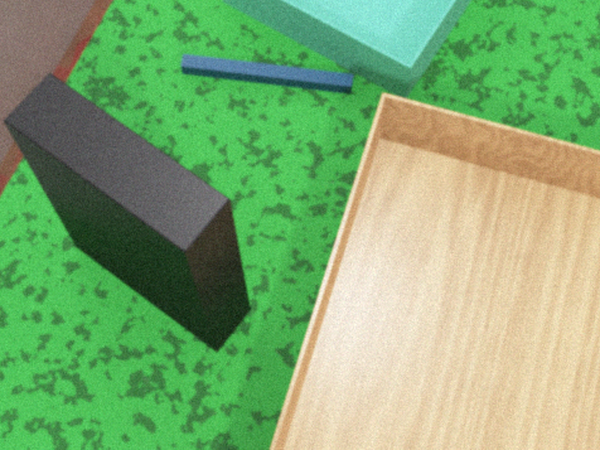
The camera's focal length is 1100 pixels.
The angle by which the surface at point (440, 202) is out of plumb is 90 deg.
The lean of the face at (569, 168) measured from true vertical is 0 deg.
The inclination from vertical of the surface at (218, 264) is 0 deg.
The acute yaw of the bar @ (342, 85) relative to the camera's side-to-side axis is 8 deg.
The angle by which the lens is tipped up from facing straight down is 21 deg.
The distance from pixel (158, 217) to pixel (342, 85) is 286 mm.
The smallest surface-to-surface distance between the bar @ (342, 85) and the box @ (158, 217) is 122 mm.
